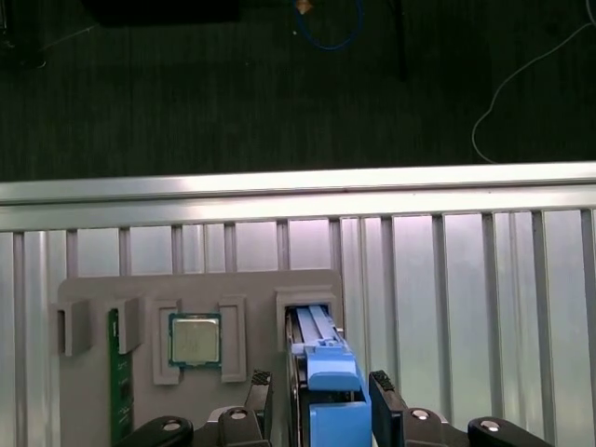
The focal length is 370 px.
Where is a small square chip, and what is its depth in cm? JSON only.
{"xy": [196, 335], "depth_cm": 25.4}
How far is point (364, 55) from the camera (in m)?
1.113
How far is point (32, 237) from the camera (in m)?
0.272
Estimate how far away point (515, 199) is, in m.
0.286
